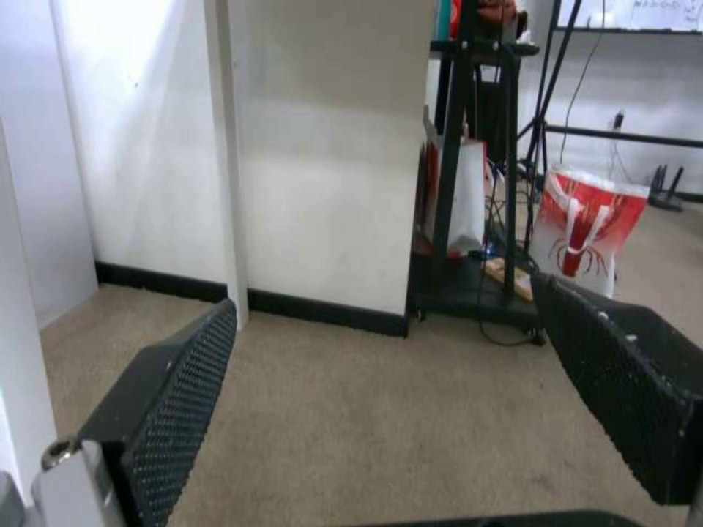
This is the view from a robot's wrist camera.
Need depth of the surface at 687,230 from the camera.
The surface at 687,230 sits about 81.1in away.
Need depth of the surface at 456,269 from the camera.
The surface at 456,269 sits about 43.9in away.
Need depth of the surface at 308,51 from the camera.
The surface at 308,51 sits about 30.6in away.
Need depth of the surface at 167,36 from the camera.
The surface at 167,36 sits about 31.8in away.
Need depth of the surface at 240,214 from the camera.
The surface at 240,214 sits about 33.8in away.
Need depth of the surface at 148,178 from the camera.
The surface at 148,178 sits about 36.2in away.
